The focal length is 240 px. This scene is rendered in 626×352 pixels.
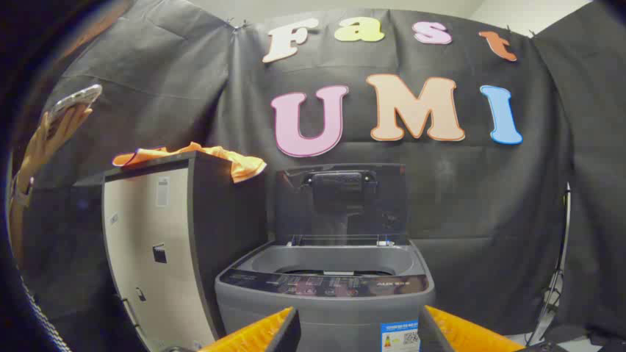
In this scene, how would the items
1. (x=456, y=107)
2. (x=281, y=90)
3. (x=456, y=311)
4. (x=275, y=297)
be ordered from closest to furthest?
1. (x=275, y=297)
2. (x=456, y=311)
3. (x=456, y=107)
4. (x=281, y=90)

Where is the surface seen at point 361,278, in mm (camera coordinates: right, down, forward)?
(74, 186, 346)

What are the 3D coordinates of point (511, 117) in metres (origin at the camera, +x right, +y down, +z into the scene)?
(0.759, -0.320, 0.700)

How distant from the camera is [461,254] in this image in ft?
2.167

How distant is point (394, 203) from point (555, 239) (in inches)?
30.36

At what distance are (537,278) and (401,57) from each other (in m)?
1.203

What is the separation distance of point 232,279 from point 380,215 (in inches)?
15.80

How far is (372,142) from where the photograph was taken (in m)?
0.806

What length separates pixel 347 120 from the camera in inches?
33.37

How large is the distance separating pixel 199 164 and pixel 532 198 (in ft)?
3.403

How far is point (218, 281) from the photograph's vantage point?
0.357 m

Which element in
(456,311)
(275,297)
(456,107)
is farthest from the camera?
(456,107)

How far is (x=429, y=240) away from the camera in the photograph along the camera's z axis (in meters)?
0.700

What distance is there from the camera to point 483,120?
2.380 ft

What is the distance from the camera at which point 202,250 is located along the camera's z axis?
383 mm

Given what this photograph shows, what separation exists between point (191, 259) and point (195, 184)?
0.490ft

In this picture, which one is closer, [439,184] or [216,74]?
[439,184]

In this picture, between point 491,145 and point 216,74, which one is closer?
point 491,145

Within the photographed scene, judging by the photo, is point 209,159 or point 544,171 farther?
point 544,171

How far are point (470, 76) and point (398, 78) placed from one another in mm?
319

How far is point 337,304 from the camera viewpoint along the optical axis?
276mm

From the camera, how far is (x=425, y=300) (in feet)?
0.841

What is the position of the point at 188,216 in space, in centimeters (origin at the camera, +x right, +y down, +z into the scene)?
(-22.0, 6.8, 37.6)
